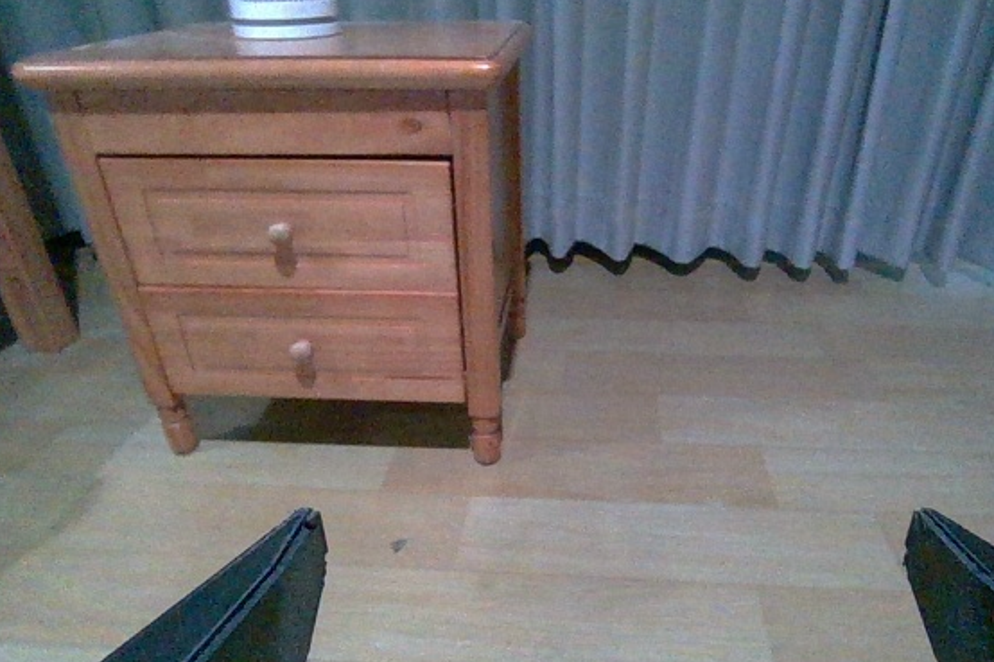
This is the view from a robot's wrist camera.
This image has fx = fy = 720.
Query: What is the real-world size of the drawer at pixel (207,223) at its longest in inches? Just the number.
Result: 14.5
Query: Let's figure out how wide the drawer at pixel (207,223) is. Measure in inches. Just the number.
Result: 5.5
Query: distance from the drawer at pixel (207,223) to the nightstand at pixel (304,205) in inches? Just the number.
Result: 4.4
